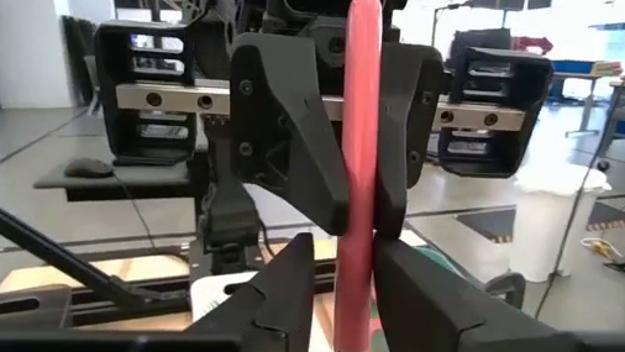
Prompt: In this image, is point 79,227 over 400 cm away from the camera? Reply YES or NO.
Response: NO

